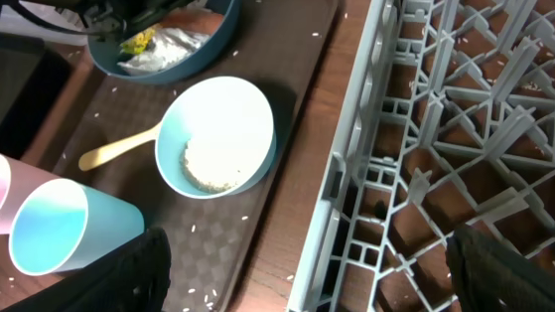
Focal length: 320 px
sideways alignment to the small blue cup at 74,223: 231 mm left
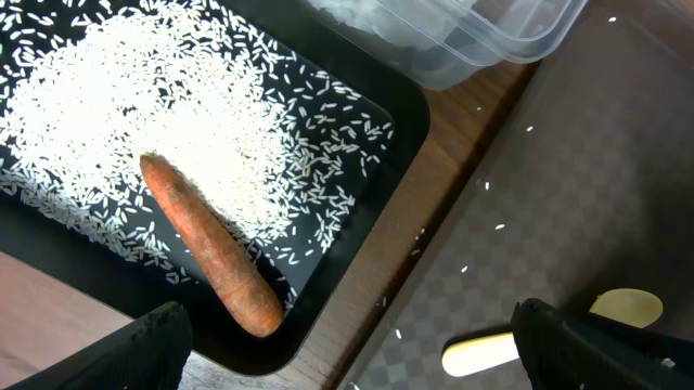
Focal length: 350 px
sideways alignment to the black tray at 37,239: 176 mm left
